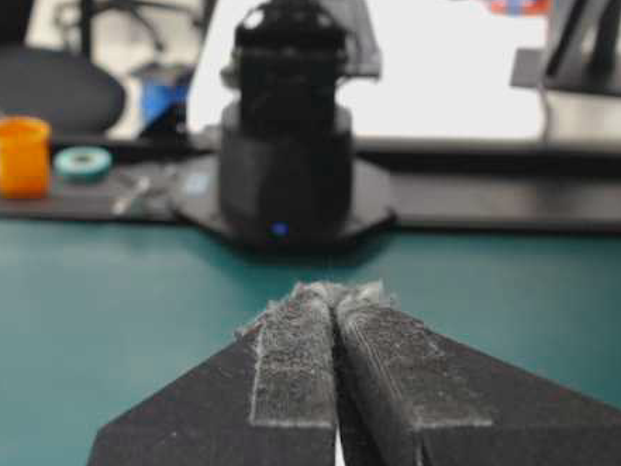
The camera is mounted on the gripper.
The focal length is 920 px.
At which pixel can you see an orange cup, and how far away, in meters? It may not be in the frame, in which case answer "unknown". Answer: (17, 155), 0.819 m
